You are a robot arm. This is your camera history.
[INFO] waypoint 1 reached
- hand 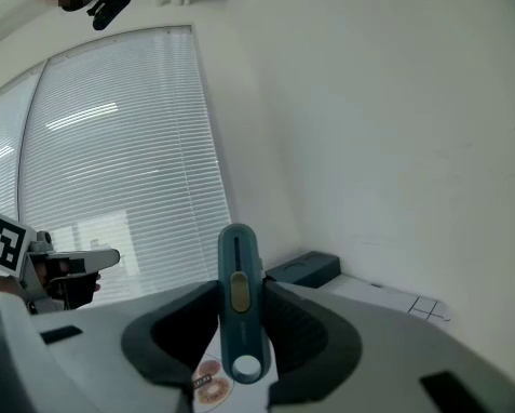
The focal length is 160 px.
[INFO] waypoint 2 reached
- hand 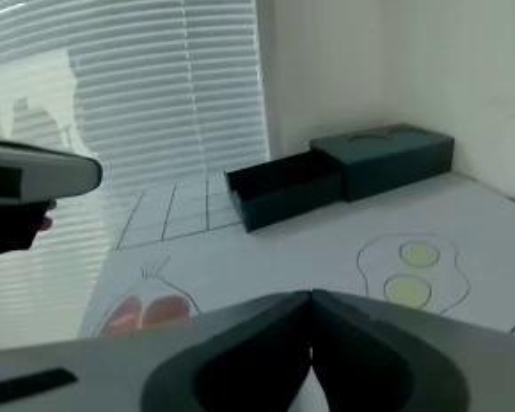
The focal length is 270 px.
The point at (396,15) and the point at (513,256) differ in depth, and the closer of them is the point at (513,256).
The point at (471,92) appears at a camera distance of 32.9 cm.
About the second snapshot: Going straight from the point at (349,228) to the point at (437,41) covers 38.6 cm.
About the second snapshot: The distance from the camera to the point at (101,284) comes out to 32.6 cm.
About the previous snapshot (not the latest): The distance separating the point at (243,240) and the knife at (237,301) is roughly 4.1 cm.
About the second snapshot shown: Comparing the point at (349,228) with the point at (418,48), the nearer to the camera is the point at (349,228).
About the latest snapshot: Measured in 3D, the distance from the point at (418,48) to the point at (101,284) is 65.8 cm.
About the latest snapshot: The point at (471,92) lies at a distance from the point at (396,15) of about 25.7 cm.
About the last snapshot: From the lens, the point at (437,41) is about 35.9 cm away.
